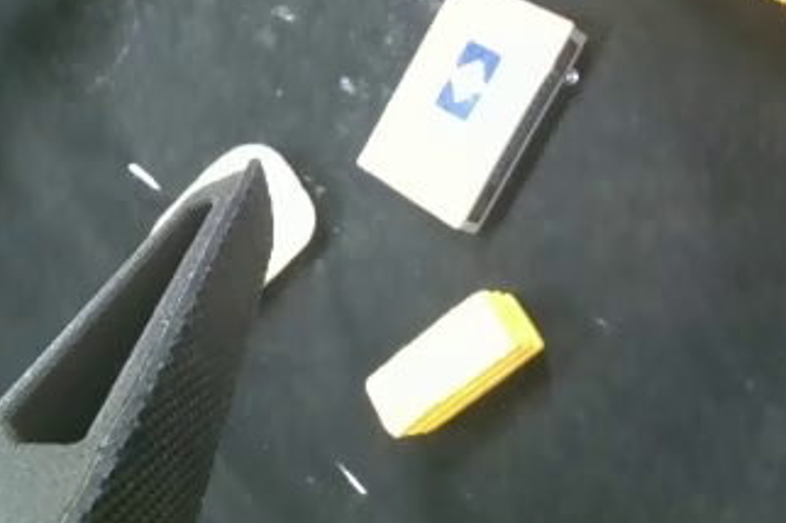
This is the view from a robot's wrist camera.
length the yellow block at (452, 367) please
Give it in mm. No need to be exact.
72 millimetres
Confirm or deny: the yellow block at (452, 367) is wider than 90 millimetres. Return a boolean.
false
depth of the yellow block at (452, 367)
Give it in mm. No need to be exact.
311 millimetres
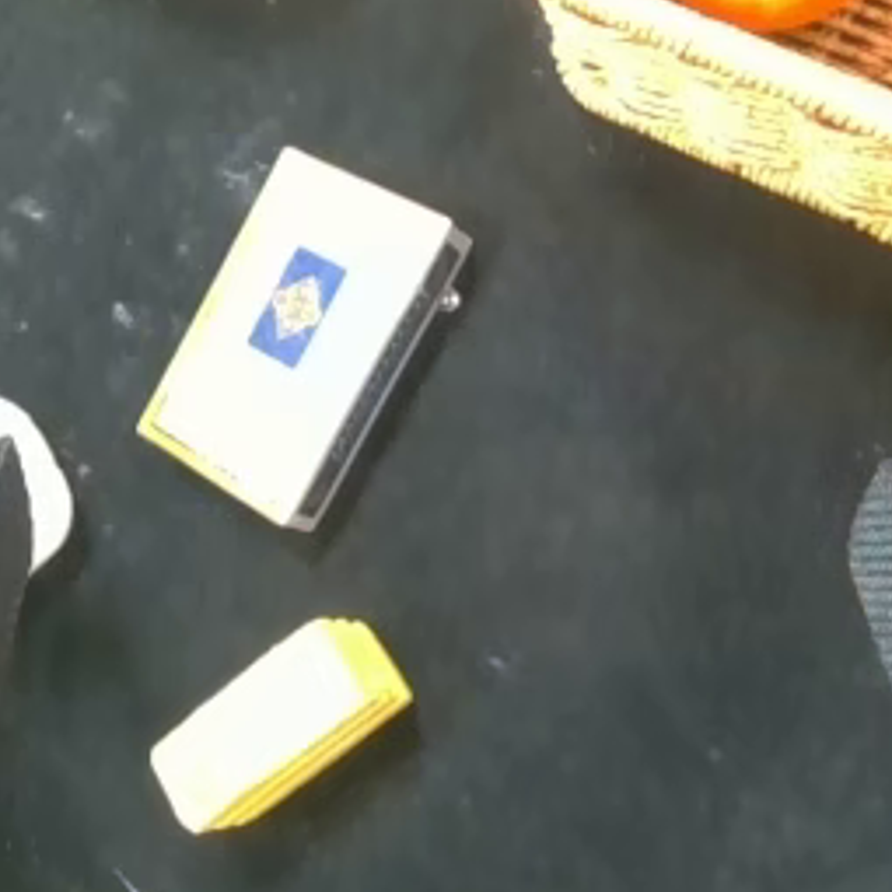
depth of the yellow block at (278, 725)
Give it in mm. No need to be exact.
303 millimetres
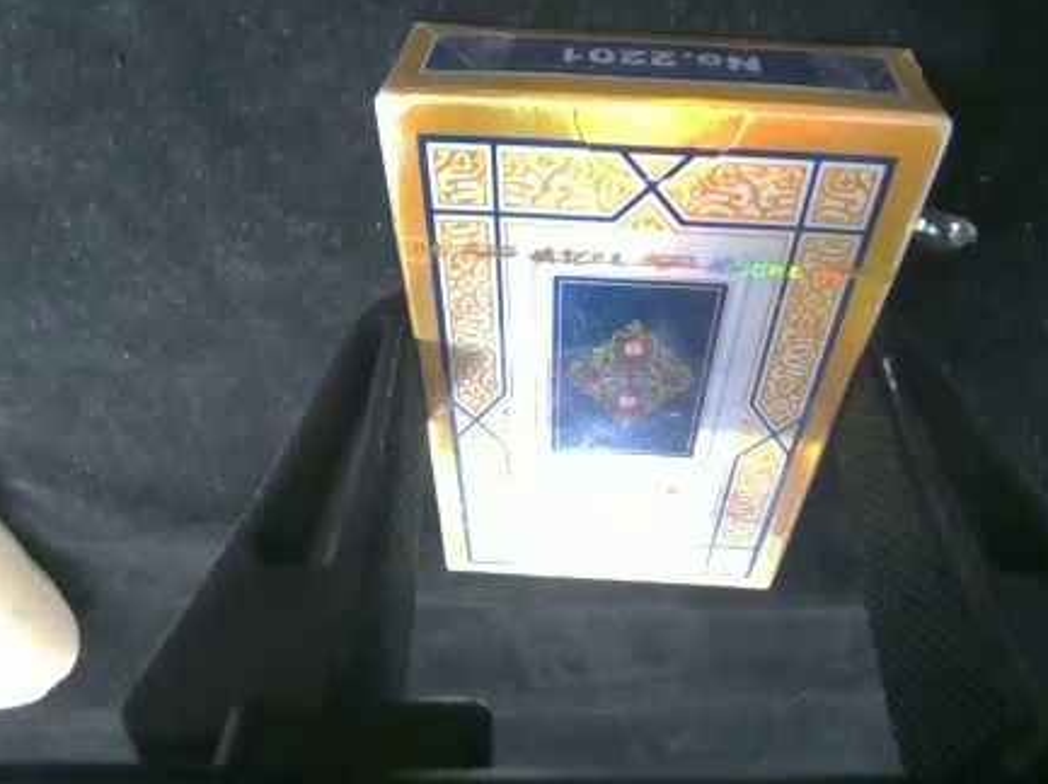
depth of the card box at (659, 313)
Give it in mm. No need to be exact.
112 millimetres
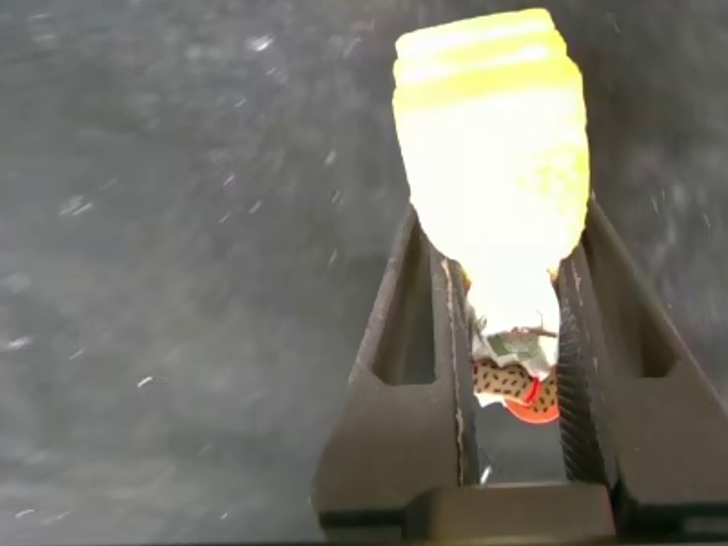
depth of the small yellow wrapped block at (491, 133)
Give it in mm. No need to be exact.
82 millimetres
